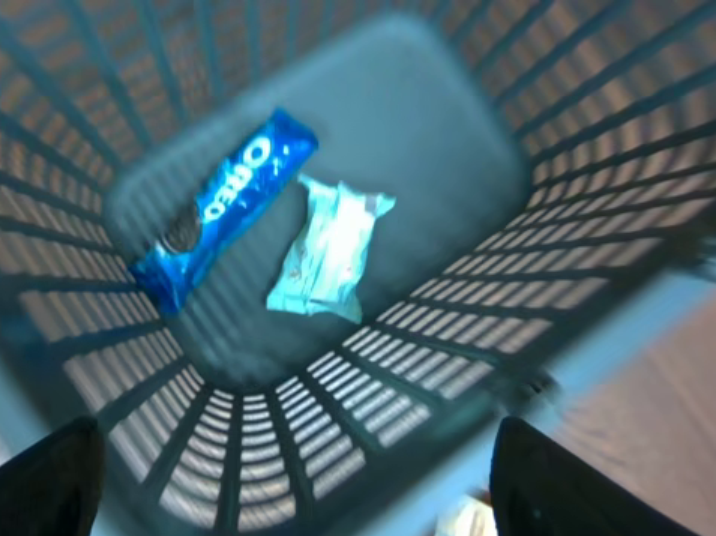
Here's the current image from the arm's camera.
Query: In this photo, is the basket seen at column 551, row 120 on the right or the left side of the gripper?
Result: right
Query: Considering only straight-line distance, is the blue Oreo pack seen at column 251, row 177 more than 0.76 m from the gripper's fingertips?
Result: nope
